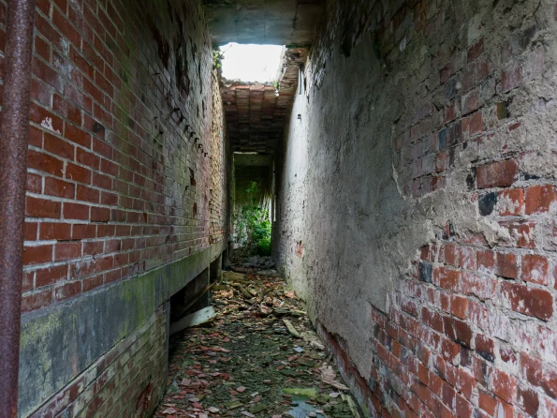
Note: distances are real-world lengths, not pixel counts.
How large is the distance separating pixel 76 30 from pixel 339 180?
3.09 m

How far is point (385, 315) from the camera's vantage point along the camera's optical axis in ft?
9.29

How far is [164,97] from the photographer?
11.3 feet

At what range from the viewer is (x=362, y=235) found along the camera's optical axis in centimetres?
342

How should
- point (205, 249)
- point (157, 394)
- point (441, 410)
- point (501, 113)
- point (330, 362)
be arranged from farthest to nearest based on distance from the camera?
point (205, 249) > point (330, 362) > point (157, 394) > point (441, 410) > point (501, 113)

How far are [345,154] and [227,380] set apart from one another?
102 inches

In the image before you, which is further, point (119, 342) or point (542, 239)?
point (119, 342)

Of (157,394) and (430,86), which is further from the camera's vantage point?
(157,394)

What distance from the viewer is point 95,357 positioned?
1956 millimetres

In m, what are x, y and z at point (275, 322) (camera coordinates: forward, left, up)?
(6.27, 0.06, -1.78)

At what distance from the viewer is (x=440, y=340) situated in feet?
6.87

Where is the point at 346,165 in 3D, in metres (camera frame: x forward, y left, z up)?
(4.03, -0.67, 0.43)

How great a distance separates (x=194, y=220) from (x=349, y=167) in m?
2.40

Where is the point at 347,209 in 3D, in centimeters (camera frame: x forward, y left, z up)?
(394, -66, 0)

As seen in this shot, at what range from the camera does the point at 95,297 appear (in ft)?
6.27

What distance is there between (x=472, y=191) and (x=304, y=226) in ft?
17.1

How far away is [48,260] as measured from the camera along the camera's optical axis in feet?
5.01

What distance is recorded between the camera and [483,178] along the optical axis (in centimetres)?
178

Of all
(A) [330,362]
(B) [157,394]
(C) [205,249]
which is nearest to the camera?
(B) [157,394]

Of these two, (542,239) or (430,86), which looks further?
(430,86)

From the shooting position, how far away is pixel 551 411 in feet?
4.56

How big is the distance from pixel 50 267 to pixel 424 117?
6.79ft

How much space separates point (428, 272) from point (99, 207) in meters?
1.80
